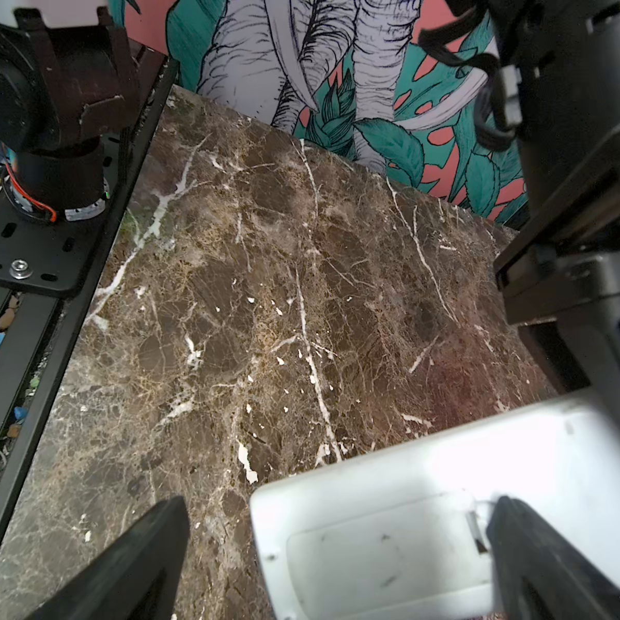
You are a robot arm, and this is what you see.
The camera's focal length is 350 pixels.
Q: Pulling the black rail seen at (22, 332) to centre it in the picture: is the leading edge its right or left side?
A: right
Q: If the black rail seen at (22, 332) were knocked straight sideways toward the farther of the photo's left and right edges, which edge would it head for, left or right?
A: right
